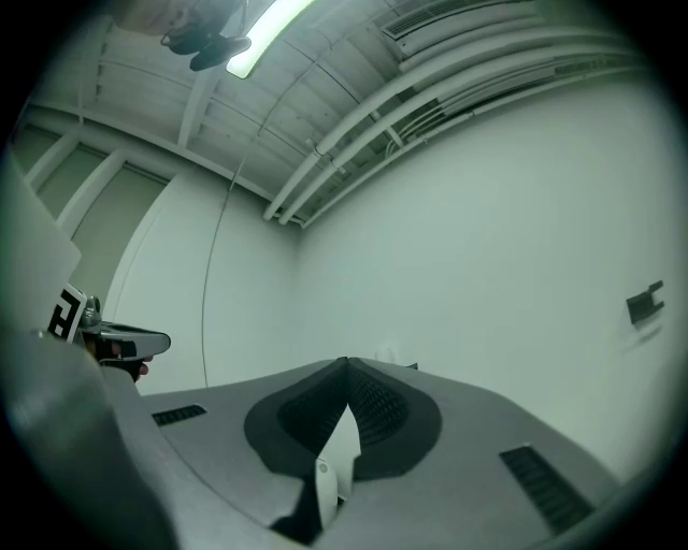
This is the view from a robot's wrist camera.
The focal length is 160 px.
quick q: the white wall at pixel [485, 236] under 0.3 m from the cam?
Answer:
nope
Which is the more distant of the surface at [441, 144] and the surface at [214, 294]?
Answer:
surface at [214, 294]
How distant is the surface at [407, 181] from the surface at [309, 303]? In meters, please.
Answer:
1.342
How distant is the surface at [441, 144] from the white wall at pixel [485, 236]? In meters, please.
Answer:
0.916
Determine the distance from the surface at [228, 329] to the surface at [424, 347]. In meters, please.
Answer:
1.452
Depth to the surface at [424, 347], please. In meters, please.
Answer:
0.699
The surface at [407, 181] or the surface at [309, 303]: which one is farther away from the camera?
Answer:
surface at [309, 303]
